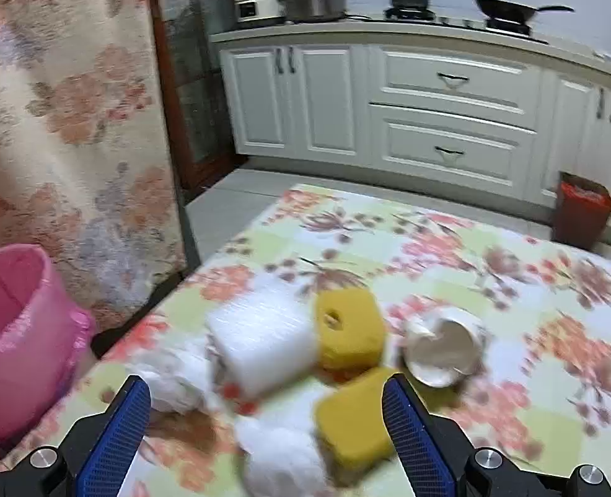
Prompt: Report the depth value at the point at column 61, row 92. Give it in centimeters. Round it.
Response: 43cm.

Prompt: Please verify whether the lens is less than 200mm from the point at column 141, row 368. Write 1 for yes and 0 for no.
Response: 0

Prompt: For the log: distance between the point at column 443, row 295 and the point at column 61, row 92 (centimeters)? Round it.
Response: Looks like 55cm.

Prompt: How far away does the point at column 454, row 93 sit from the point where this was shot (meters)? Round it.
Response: Roughly 1.39m from the viewpoint.

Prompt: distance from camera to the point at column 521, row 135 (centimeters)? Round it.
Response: Close to 134cm.

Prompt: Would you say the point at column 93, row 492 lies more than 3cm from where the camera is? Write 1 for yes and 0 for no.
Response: 1

